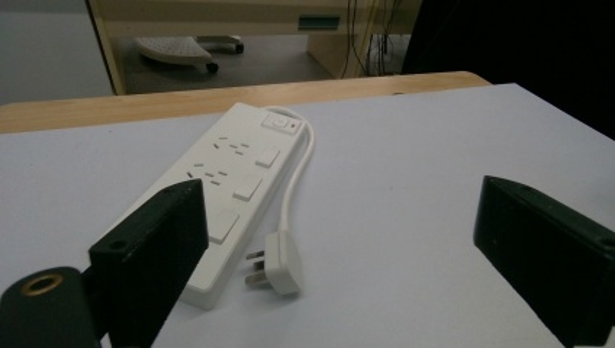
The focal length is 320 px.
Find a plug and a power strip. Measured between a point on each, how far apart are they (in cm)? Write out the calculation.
Plug: pixel (279, 268), depth ≈ 20.4 cm
Power strip: pixel (238, 158), depth ≈ 28.9 cm
Offset in the image plane ≈ 8.8 cm
Depth offset = 28.9 - 20.4 = 8.5 cm
Total distance = √(offset in the image plane² + depth offset²) = √(8.8² + 8.5²) = 12.2 cm
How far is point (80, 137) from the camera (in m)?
0.32
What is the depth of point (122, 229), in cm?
6.9
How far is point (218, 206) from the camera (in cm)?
24.5
